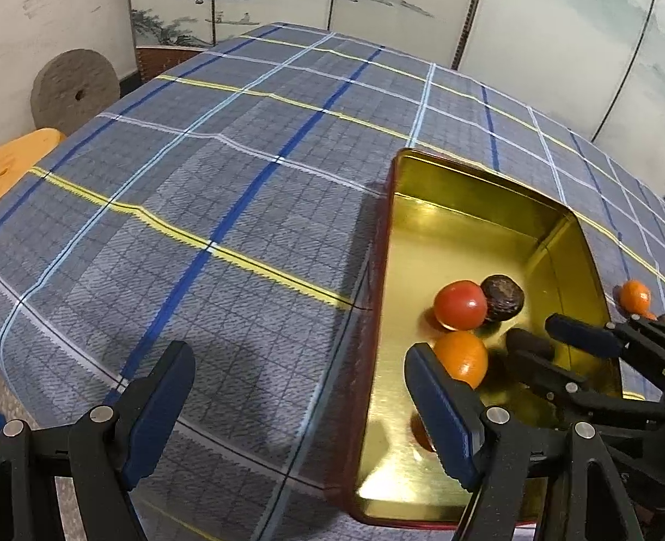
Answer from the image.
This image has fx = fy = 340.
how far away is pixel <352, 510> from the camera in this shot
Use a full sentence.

The depth of pixel <352, 510> is 10.1 centimeters.

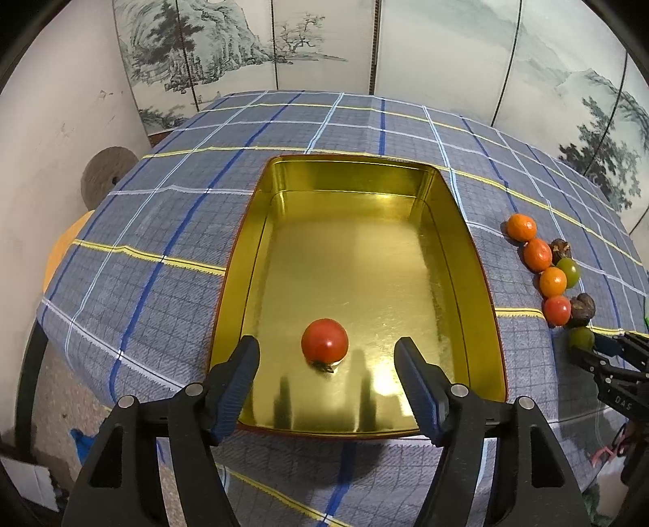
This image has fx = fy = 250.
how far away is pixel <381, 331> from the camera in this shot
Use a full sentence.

The depth of pixel <381, 331> is 18.2 centimeters.

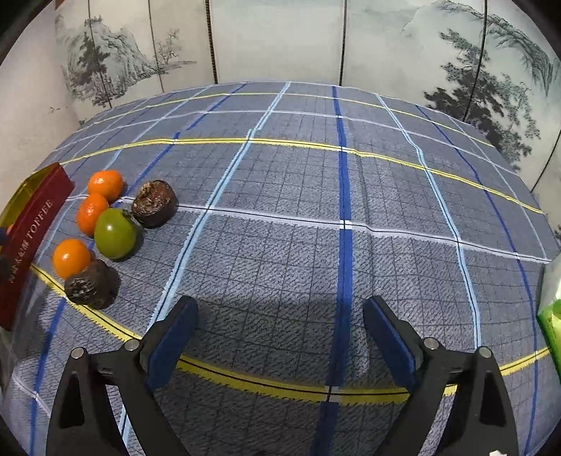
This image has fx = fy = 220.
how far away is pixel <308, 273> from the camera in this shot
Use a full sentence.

The depth of pixel <308, 273> is 12.8 centimeters.

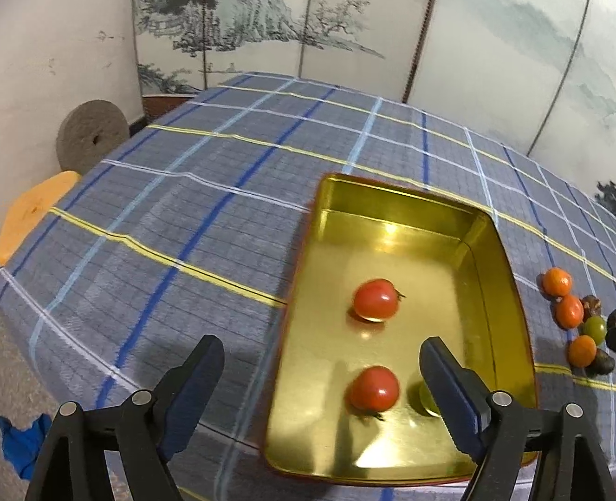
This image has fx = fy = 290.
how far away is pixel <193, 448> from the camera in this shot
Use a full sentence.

The depth of pixel <193, 448> is 13.9 centimeters.

